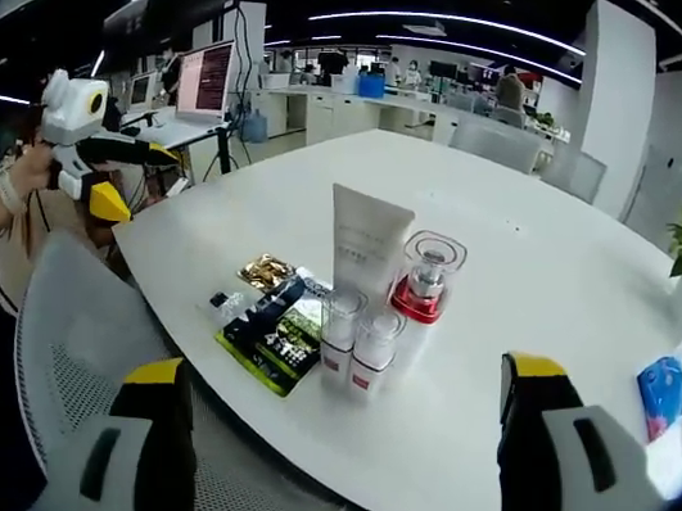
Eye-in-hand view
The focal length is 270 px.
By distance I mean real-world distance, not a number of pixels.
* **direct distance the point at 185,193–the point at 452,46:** 615 cm
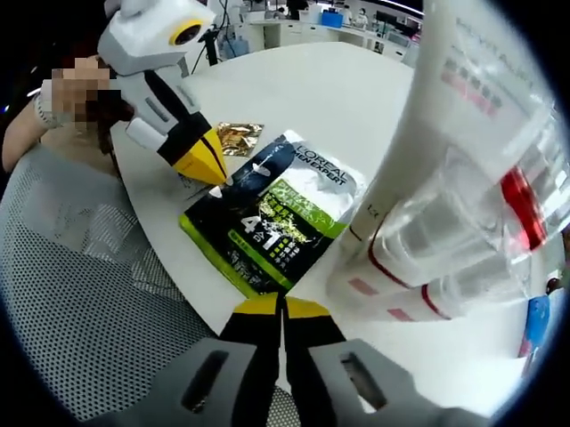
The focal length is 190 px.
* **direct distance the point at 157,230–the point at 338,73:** 47 cm
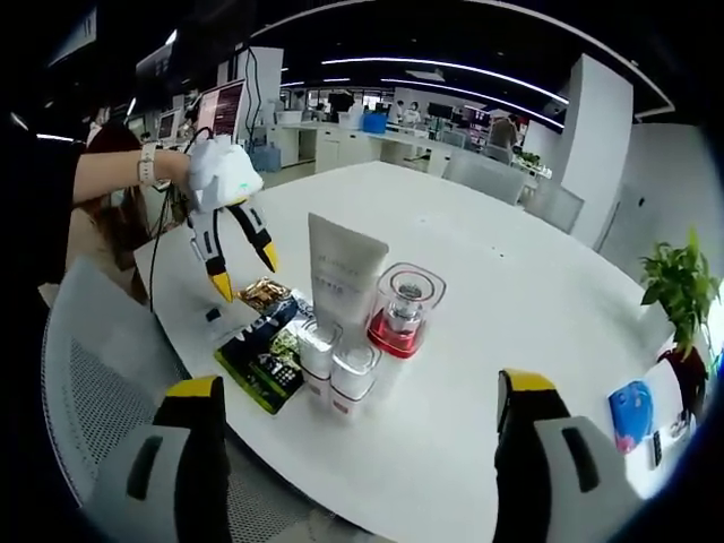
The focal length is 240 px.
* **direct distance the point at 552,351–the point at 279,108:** 455 cm
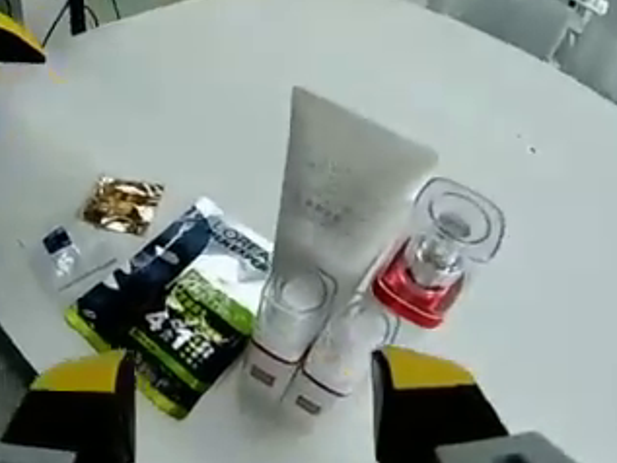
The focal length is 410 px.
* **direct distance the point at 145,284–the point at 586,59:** 186 cm
